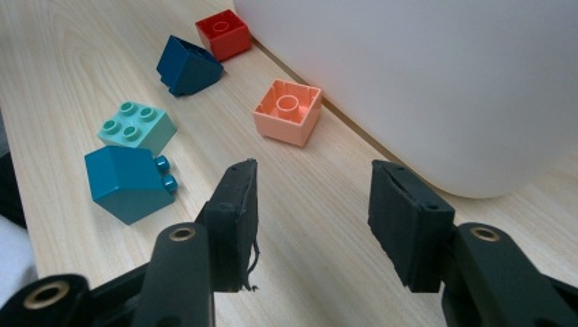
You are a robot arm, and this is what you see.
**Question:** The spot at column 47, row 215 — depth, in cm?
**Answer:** 17.3

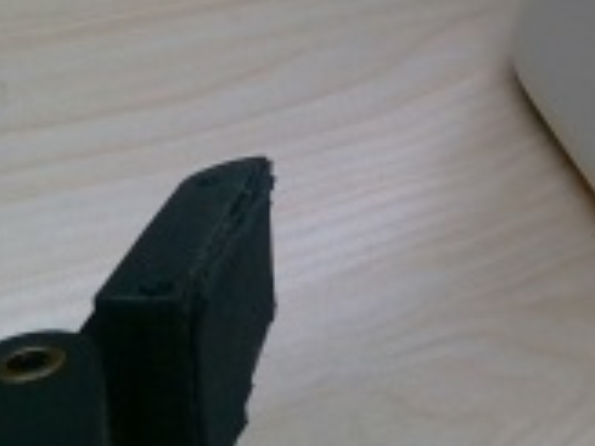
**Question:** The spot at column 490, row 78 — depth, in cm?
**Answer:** 28.3

